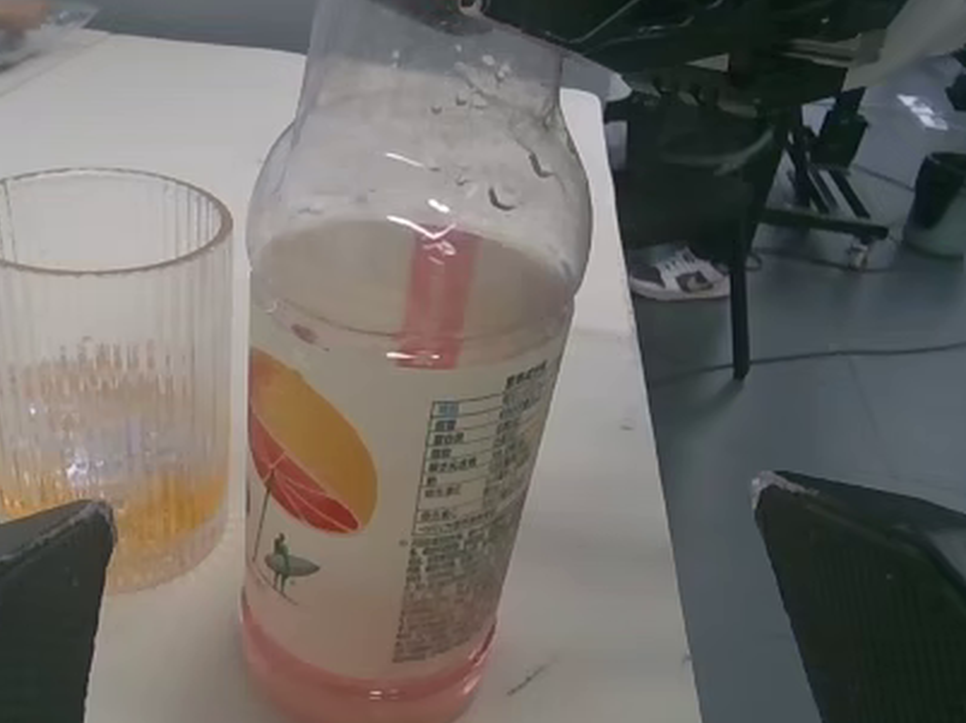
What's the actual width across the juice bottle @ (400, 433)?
about 6 cm
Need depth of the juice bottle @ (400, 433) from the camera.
about 18 cm
